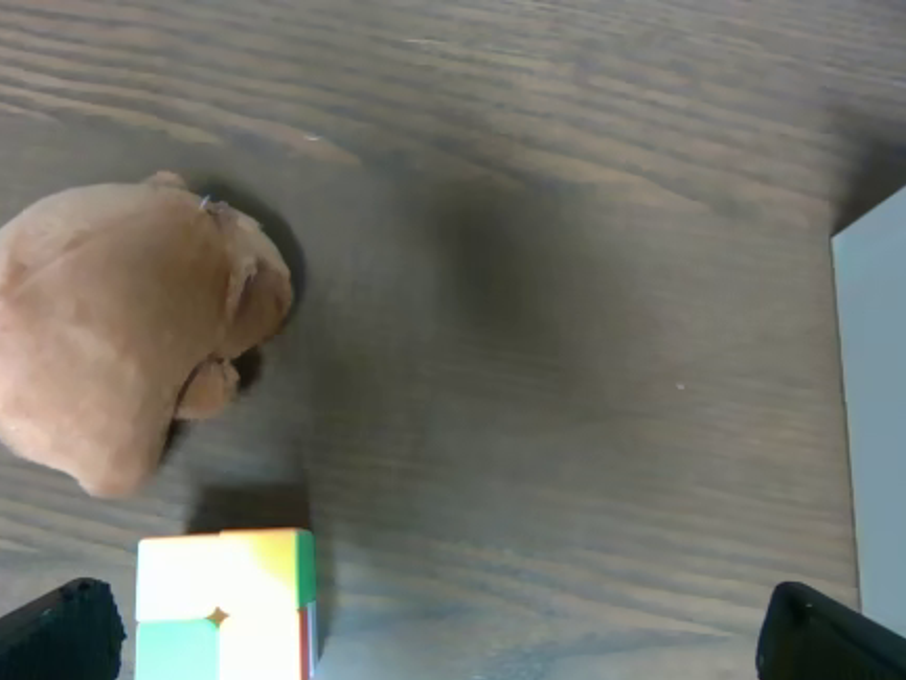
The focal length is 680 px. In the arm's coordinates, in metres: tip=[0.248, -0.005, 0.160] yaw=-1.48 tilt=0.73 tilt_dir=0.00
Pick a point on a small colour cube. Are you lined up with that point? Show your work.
Small colour cube: pixel (224, 614)
Spot straight below the gripper: (392, 584)
Offset right in the image: about -0.052 m
Offset up in the image: about -0.008 m
Image right, in the arm's axes = (cos(yaw), sin(yaw)) = (cos(-1.48), sin(-1.48)) = (0.091, -0.996)
Image up, in the arm's axes = (-sin(yaw), cos(yaw)) = (0.996, 0.091)
Move = offset right * image right + offset up * image up = -0.052 * (0.091, -0.996) + (-0.008) * (0.996, 0.091) = (-0.013, 0.051) m
Goal = tip + move = (0.248, -0.005) + (-0.013, 0.051) = (0.235, 0.046) m
Distance to move = sqrt((-0.013)^2 + 0.051^2) = 0.053 m
Lined up (within 0.02 m)? 0.053 >= 0.02, so no
